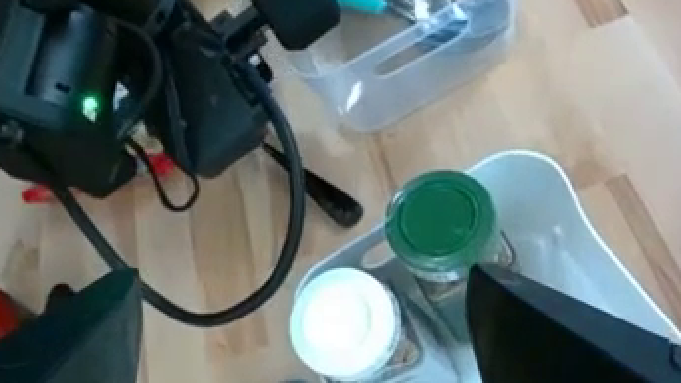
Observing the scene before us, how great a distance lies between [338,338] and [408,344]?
0.030 meters

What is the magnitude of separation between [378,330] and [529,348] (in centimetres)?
16.2

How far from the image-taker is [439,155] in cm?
40.7

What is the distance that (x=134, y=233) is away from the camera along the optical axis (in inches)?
18.04

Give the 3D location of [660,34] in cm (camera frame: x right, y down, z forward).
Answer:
(18.2, -9.0, 39.6)

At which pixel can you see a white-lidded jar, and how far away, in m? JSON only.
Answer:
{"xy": [342, 316], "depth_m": 0.261}

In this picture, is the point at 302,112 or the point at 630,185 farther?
the point at 302,112

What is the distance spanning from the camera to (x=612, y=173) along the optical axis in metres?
0.369

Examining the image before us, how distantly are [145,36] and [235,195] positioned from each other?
0.538 ft

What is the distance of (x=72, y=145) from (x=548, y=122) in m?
0.271

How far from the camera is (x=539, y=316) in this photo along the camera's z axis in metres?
0.095

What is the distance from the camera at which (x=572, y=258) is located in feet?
1.131

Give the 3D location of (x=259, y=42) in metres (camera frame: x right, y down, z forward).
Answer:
(-0.048, -0.086, 0.369)

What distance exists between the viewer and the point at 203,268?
0.426m

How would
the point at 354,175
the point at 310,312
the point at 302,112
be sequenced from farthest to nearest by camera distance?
the point at 302,112, the point at 354,175, the point at 310,312

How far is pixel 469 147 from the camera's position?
40.3 cm

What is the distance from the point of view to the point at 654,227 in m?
0.351

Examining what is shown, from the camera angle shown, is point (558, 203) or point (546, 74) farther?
point (546, 74)

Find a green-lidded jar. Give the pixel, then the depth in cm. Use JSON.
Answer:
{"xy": [439, 217], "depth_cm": 26.7}
